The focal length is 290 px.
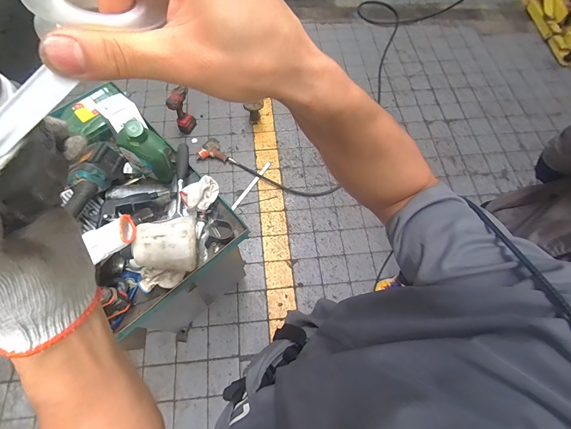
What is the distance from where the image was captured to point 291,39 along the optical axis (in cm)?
16.6

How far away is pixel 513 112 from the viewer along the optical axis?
88.57 inches

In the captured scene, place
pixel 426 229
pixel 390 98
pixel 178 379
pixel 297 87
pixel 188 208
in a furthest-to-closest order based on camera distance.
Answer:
pixel 390 98 > pixel 178 379 > pixel 188 208 > pixel 426 229 > pixel 297 87

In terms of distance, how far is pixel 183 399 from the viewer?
135.7 centimetres

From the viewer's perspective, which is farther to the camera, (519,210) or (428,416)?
(519,210)

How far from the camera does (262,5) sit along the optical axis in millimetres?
153

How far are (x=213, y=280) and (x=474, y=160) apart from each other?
1847mm

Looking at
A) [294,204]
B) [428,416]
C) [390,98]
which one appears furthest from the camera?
[390,98]

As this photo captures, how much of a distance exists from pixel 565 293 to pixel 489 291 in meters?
0.046

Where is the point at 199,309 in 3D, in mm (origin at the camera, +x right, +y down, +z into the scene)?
(-443, 488, 1490)

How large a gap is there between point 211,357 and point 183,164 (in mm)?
1070

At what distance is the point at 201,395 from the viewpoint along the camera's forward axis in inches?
53.54

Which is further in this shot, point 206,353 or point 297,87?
point 206,353

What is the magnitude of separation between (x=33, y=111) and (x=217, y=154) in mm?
1794

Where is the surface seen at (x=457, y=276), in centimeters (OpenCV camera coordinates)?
(15.5, 5.6, 26.7)

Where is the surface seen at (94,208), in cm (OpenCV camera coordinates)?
(-46.3, -1.6, 69.7)

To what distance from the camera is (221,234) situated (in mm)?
750

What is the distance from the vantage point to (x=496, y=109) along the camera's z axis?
2.203 meters

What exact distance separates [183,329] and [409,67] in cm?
256.4

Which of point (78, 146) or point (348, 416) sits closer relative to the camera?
point (78, 146)

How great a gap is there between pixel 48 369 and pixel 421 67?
2.875 m

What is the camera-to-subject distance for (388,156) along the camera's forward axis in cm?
29.2

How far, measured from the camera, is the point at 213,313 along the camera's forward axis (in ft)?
4.949
